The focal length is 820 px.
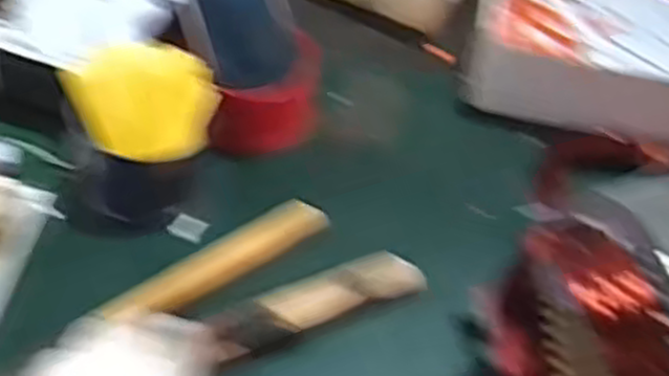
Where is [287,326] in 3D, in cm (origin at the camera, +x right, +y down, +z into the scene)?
(-3.3, 9.1, 55.9)

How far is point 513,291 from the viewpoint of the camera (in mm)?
496

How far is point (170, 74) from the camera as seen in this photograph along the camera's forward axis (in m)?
0.602

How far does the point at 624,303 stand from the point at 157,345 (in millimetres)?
238

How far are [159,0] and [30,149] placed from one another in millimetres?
192

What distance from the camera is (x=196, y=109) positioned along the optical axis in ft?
1.979

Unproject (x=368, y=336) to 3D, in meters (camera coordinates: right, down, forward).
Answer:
(0.021, 0.099, 0.575)

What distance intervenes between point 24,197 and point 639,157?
0.495 m

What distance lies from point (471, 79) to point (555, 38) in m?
0.086

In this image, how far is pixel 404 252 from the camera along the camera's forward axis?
74.1 cm

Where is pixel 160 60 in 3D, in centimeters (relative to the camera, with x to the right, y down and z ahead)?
(-13.2, -9.7, 60.1)

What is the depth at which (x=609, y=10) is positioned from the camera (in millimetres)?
774

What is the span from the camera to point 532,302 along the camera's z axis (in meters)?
0.490

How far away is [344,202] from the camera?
29.56 inches

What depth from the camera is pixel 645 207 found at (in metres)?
0.672

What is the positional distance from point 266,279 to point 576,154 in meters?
0.306

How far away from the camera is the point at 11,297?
0.559m

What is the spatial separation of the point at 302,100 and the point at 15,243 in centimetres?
25.3
